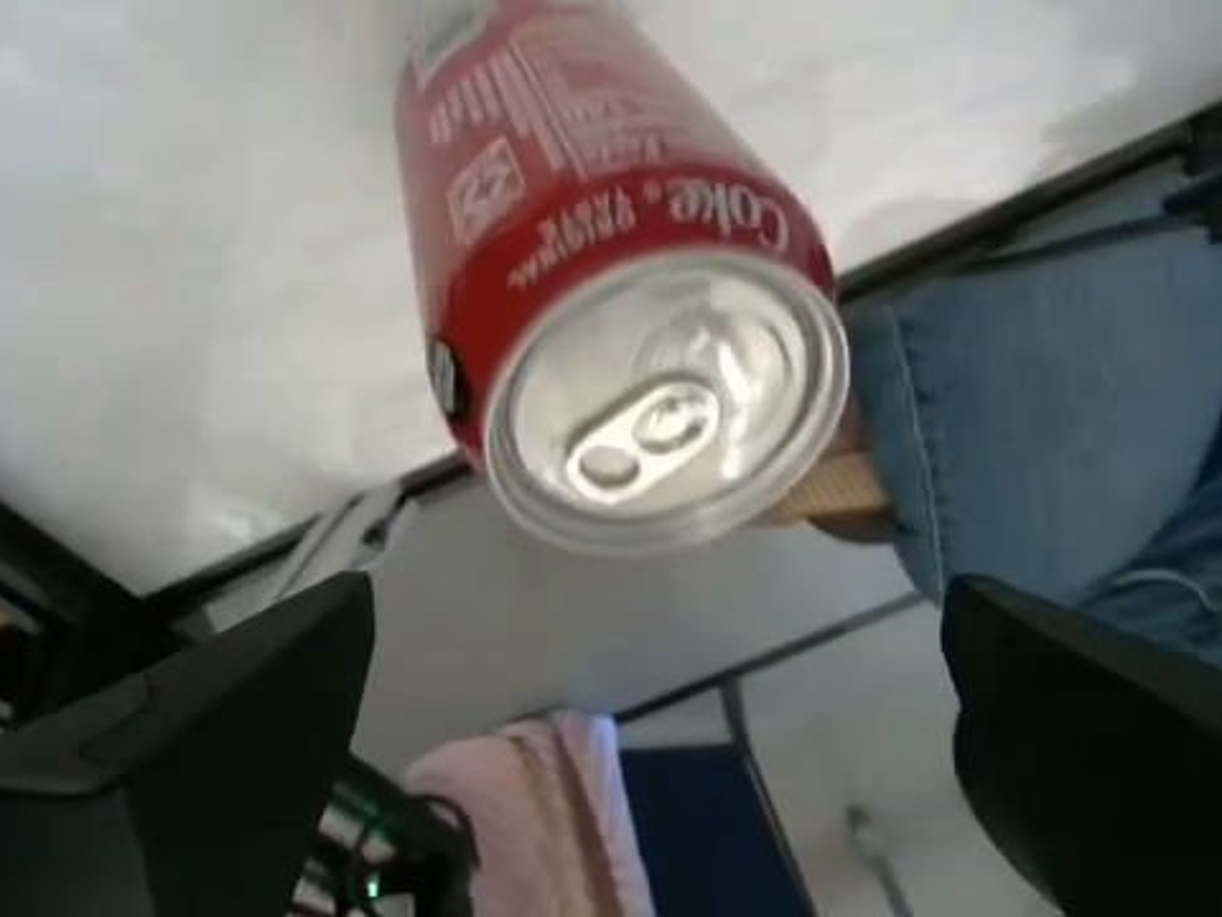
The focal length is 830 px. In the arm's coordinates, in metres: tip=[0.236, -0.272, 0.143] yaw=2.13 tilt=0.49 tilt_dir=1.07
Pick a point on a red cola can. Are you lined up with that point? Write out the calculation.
Red cola can: at (627, 332)
Spot straight below the gripper: (457, 173)
Offset right in the image ~ 0.006 m
Offset up in the image ~ 0.025 m (as if seen from straight overhead; perspective puts the point's pixel below the landing spot)
Image right, in the arm's axes = (cos(yaw), sin(yaw)) = (cos(2.13), sin(2.13)) = (-0.531, 0.848)
Image up, in the arm's axes = (-sin(yaw), cos(yaw)) = (-0.848, -0.531)
Move = offset right * image right + offset up * image up = 0.006 * (-0.531, 0.848) + 0.025 * (-0.848, -0.531) = (-0.024, -0.008) m
Goal = tip + move = (0.236, -0.272) + (-0.024, -0.008) = (0.212, -0.280) m
Length of the move = sqrt((-0.024)**2 + (-0.008)**2) = 0.025 m
Lined up (within 0.02 m)? 0.025 >= 0.02, so no
